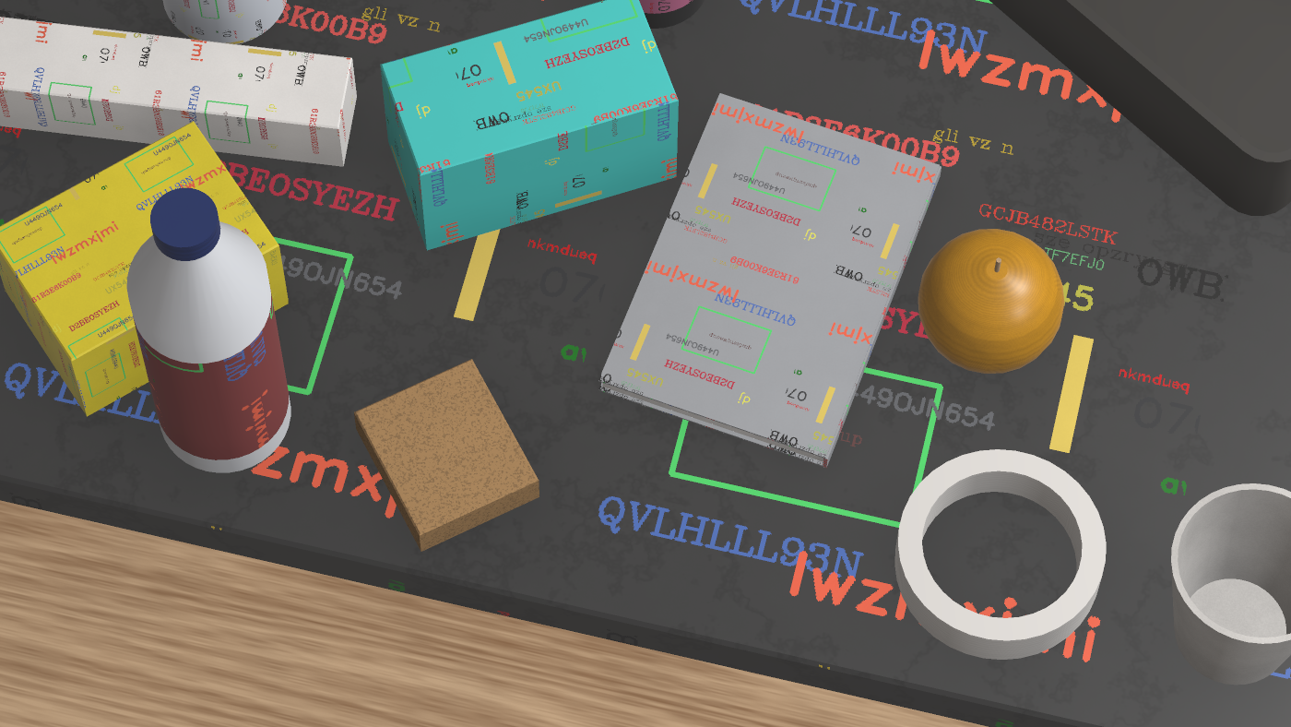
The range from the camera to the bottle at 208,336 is 1.8 metres.
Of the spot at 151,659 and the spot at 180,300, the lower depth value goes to the spot at 180,300.
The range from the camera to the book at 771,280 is 1.9 metres.
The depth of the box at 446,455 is 1.9 metres.
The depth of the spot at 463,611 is 2.9 metres.
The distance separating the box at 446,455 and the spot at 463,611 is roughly 1.0 metres.
